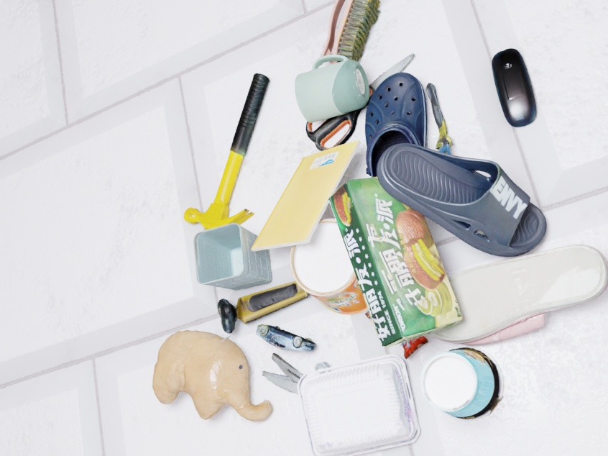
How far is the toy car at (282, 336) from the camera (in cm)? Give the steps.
Edge pixels: (256, 327), (313, 349)
Actual size across the view ≈ 10.0 cm
Apparent size = √((313 - 256)² + (349 - 327)²) = 61 px
Focal length ≈ 660 px
Depth = focal length × actual size / apparent size = 660 × 10.0 / 61 = 108.2 cm
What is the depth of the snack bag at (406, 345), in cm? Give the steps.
Edge pixels: (367, 312), (409, 357)
Actual size across the view ≈ 9.6 cm
Apparent size = √((409 - 367)² + (357 - 312)²) = 62 px
Depth = focal length × actual size / apparent size = 660 × 9.6 / 62 = 102.2 cm
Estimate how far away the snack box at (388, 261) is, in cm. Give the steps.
Edge pixels: (367, 178), (423, 336)
Actual size across the view ≈ 24.2 cm
Apparent size = √((423 - 367)² + (336 - 178)²) = 168 px
Depth = focal length × actual size / apparent size = 660 × 24.2 / 168 = 95.1 cm
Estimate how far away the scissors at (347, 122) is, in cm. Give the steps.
Edge pixels: (306, 133), (413, 60)
Actual size across the view ≈ 22.3 cm
Apparent size = √((413 - 306)² + (133 - 60)²) = 130 px
Depth = focal length × actual size / apparent size = 660 × 22.3 / 130 = 113.2 cm
